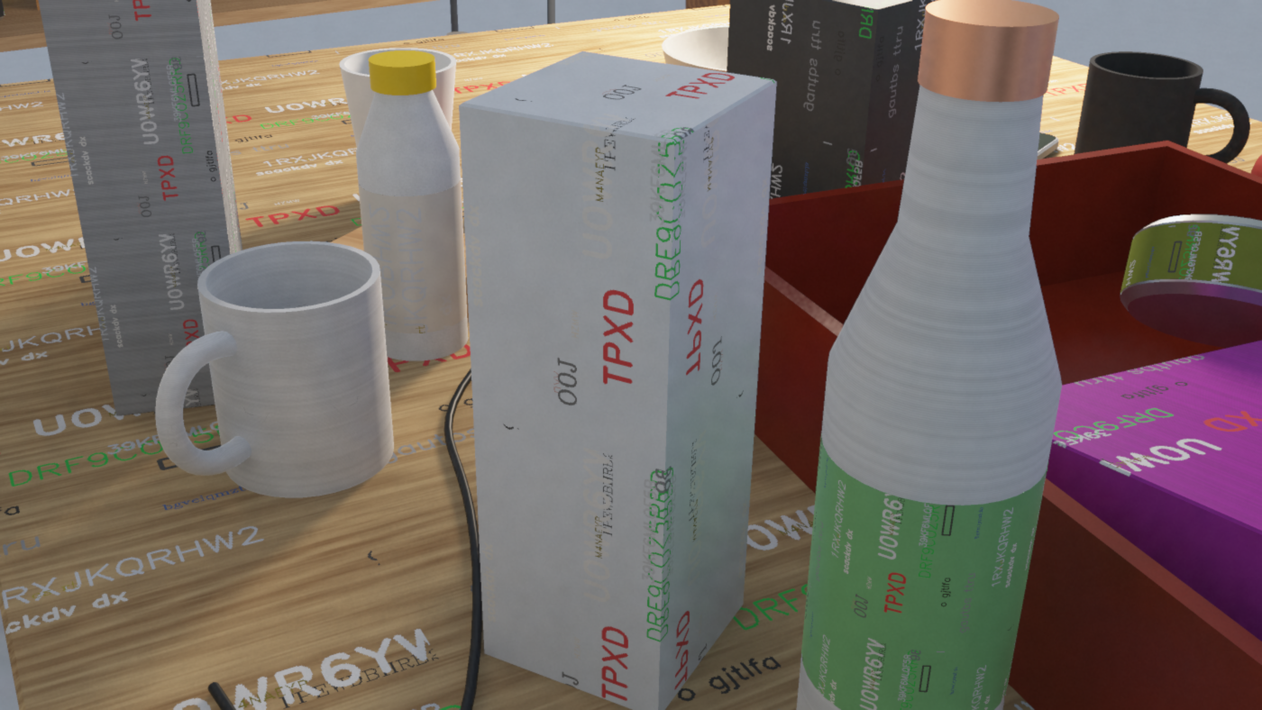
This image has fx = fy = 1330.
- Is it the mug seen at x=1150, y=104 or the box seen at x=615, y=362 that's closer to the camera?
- The box
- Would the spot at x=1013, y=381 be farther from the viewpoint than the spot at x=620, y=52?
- Nope
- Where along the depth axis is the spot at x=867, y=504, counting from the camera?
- 34.2 cm
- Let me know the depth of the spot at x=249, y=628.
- 46.5 cm
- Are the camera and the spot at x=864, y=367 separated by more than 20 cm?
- Yep
